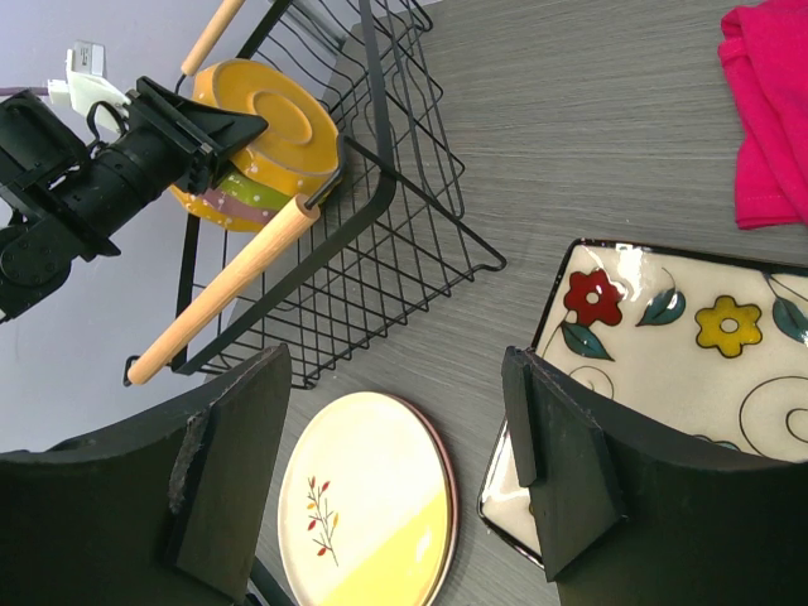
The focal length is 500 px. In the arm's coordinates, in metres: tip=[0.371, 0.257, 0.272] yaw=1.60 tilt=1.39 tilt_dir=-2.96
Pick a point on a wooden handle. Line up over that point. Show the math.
Wooden handle: pixel (291, 224)
Spot straight below the gripper: (645, 461)
Gap right in the picture: about -0.111 m
Gap up in the picture: about 0.117 m
Picture right, in the arm's axes = (cos(yaw), sin(yaw)) = (cos(1.60), sin(1.60)) = (-0.029, 1.000)
Picture up, in the arm's axes = (-sin(yaw), cos(yaw)) = (-1.000, -0.029)
Move = gap right * picture right + gap up * picture up = -0.111 * (-0.029, 1.000) + 0.117 * (-1.000, -0.029) = (-0.114, -0.114) m
New position = tip + move = (0.371, 0.257) + (-0.114, -0.114) = (0.257, 0.143) m
Distance to move = sqrt((-0.114)^2 + (-0.114)^2) = 0.161 m
Lined up to begin with (within 0.02 m)? 0.161 >= 0.02, so no
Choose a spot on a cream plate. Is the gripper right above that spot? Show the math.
Cream plate: pixel (366, 505)
Spot straight below the gripper: (645, 461)
Gap right in the picture: about -0.236 m
Gap up in the picture: about -0.019 m
Picture right, in the arm's axes = (cos(yaw), sin(yaw)) = (cos(1.60), sin(1.60)) = (-0.029, 1.000)
Picture up, in the arm's axes = (-sin(yaw), cos(yaw)) = (-1.000, -0.029)
Move = gap right * picture right + gap up * picture up = -0.236 * (-0.029, 1.000) + (-0.019) * (-1.000, -0.029) = (0.026, -0.235) m
New position = tip + move = (0.371, 0.257) + (0.026, -0.235) = (0.397, 0.022) m
Distance to move = sqrt(0.026^2 + (-0.235)^2) = 0.236 m
Lined up (within 0.02 m)? 0.236 >= 0.02, so no
